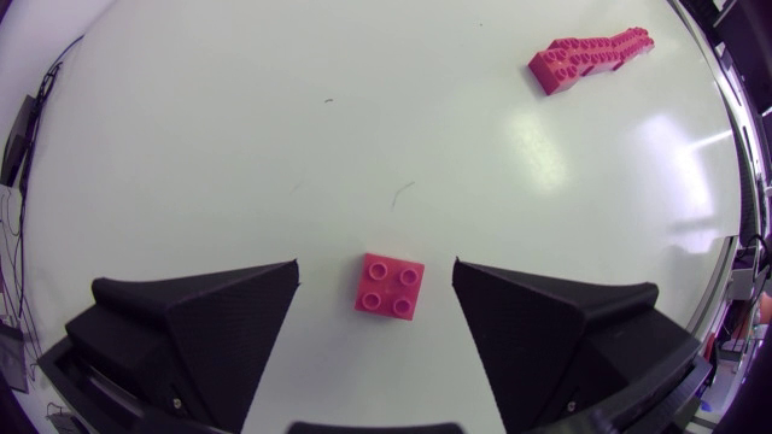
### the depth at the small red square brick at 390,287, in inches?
approx. 5.4in

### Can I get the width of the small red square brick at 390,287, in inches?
approx. 1.2in

